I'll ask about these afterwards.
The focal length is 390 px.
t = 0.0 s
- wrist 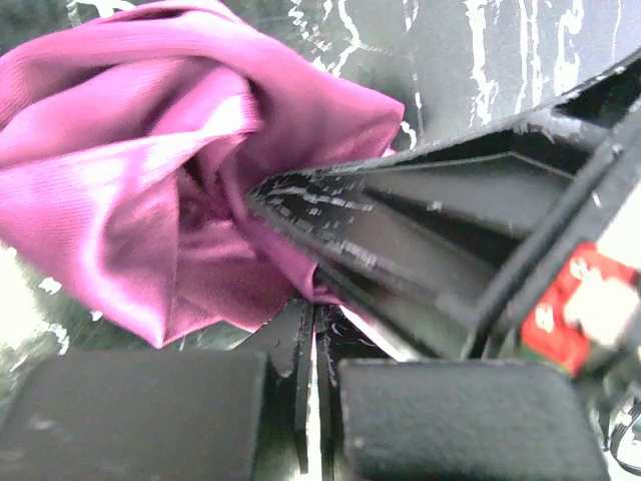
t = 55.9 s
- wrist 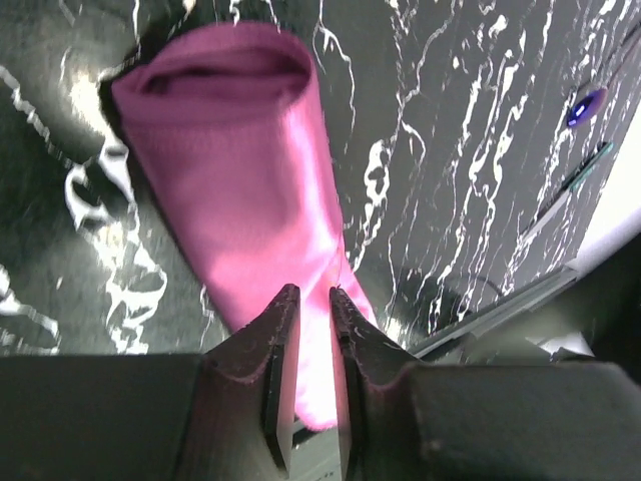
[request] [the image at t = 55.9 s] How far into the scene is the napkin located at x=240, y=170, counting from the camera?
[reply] approx. 14.7 centimetres
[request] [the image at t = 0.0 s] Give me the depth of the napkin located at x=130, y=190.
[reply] approx. 9.7 centimetres
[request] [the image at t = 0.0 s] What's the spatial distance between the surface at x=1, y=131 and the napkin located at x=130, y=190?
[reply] approx. 3.2 centimetres
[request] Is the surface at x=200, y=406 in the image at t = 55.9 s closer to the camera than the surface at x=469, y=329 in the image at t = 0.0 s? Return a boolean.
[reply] true
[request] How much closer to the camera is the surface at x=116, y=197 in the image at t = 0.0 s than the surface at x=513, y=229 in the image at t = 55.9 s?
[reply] 35.2 centimetres
